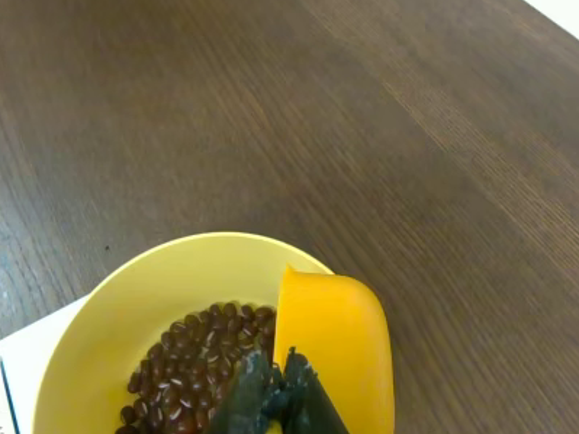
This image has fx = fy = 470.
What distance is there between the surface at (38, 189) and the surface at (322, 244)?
Close to 191 millimetres.
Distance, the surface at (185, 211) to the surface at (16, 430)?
roughly 141 millimetres
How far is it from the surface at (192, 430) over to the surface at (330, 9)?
Just about 326 millimetres.
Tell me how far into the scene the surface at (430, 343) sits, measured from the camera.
Estimated at 243 millimetres.
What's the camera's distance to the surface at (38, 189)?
It's about 306 millimetres away.
